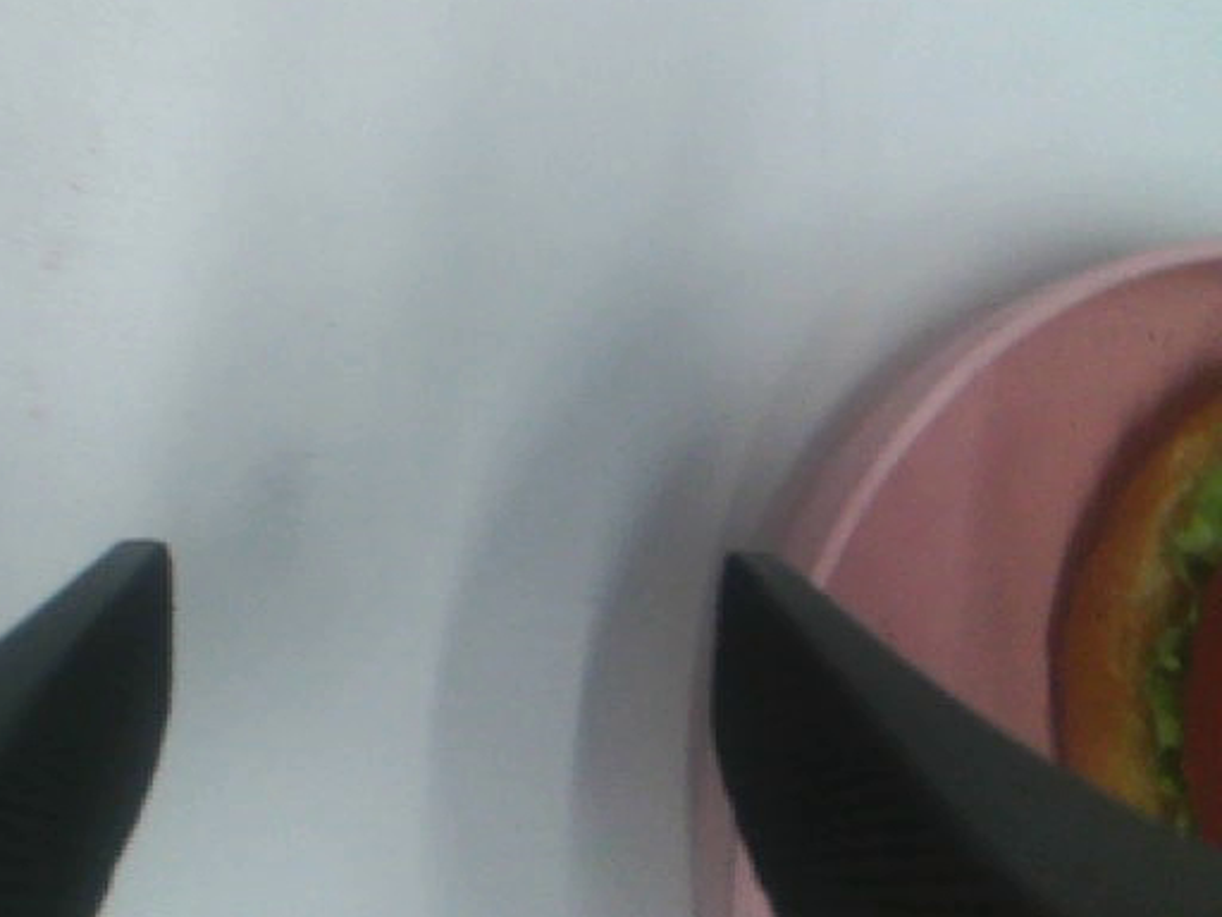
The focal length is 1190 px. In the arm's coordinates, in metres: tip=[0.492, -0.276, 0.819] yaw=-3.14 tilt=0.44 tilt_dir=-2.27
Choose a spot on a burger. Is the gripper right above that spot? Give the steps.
Burger: at (1163, 629)
Where the gripper would land: (334, 520)
Offset right in the image ≈ 0.122 m
Offset up in the image ≈ -0.016 m
Image right, in the arm's axes = (cos(yaw), sin(yaw)) = (cos(-3.14), sin(-3.14)) = (-1.000, -0.002)
Image up, in the arm's axes = (-sin(yaw), cos(yaw)) = (0.002, -1.000)
Move = offset right × image right + offset up × image up = 0.122 × (-1.000, -0.002) + (-0.016) × (0.002, -1.000) = (-0.122, 0.016) m
Goal = tip + move = (0.492, -0.276) + (-0.122, 0.016) = (0.370, -0.260) m
Length of the move = √((-0.122)² + 0.016²) = 0.123 m
Lined up (within 0.02 m)? 0.123 ≥ 0.02, so no
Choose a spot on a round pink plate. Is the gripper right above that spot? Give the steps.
Round pink plate: at (939, 557)
Where the gripper would land: (334, 520)
Offset right in the image ≈ 0.093 m
Offset up in the image ≈ -0.007 m
Image right, in the arm's axes = (cos(yaw), sin(yaw)) = (cos(-3.14), sin(-3.14)) = (-1.000, -0.002)
Image up, in the arm's axes = (-sin(yaw), cos(yaw)) = (0.002, -1.000)
Move = offset right × image right + offset up × image up = 0.093 × (-1.000, -0.002) + (-0.007) × (0.002, -1.000) = (-0.093, 0.007) m
Goal = tip + move = (0.492, -0.276) + (-0.093, 0.007) = (0.399, -0.269) m
Length of the move = √((-0.093)² + 0.007²) = 0.093 m
Lined up (within 0.02 m)? 0.093 ≥ 0.02, so no
